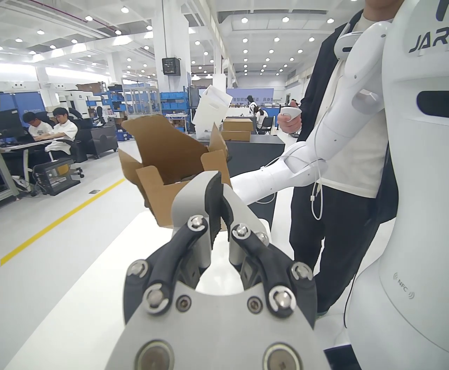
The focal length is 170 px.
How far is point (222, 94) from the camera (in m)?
1.256
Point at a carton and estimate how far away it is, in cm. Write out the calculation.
Position in the image: (236, 129)
Edge pixels: (222, 128), (252, 129)
Apparent size = √((252 - 222)² + (129 - 128)²) = 30 px
True size ≈ 21.3 cm
Depth = focal length × true size / apparent size = 170 × 21.3 / 30 = 120.7 cm
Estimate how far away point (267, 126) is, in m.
4.965
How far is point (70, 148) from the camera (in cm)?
272.1
